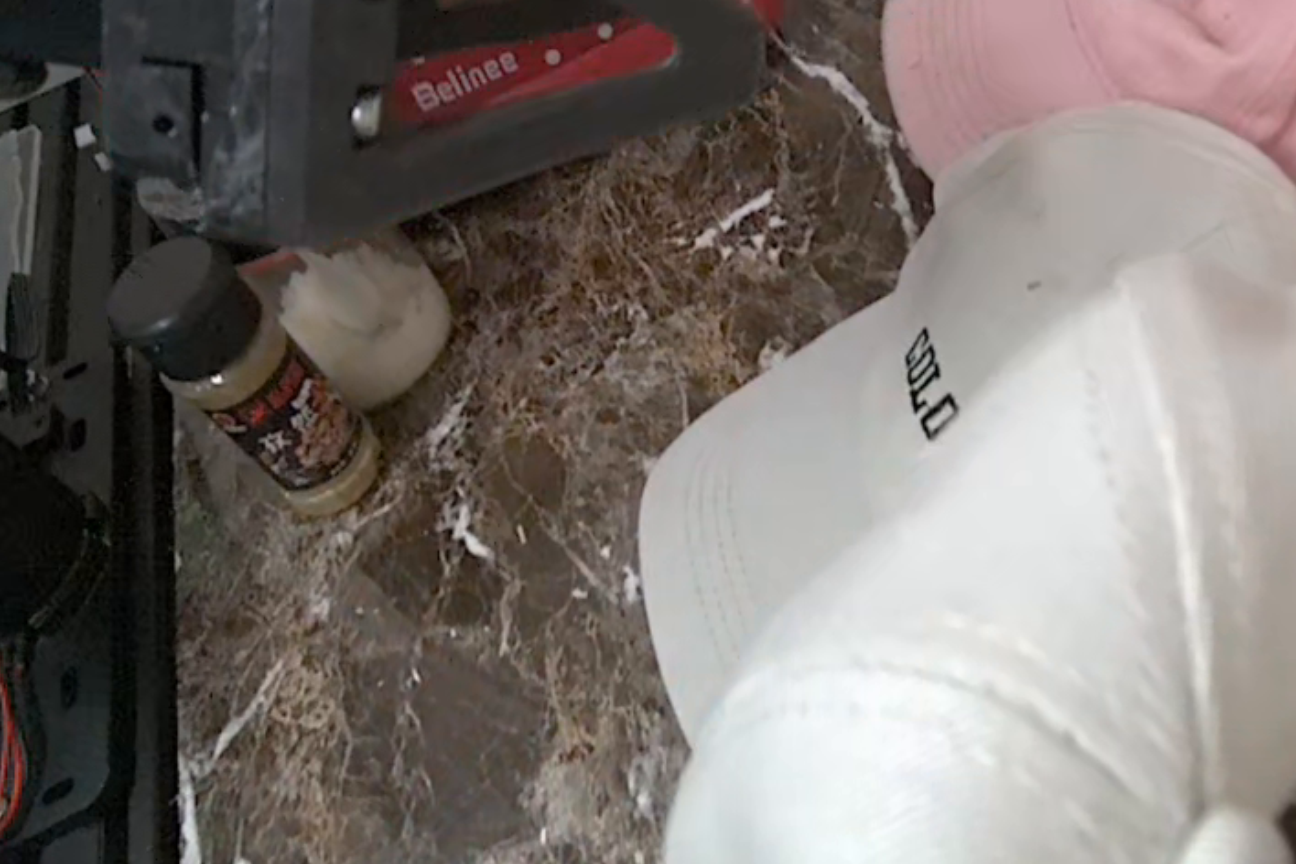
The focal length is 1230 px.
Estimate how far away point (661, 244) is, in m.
0.502
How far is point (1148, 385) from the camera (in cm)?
9.4
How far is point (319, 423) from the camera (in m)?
0.431
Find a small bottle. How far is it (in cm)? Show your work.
Location: (183, 308)
Endpoints: (136, 258), (363, 493)
Size in the image = sqrt((363 - 136)^2 + (493 - 258)^2) = 327 px
Real size: about 11.1 cm
Distance = focal length * real size / size in the image = 1230 * 11.1 / 327 = 41.8 cm
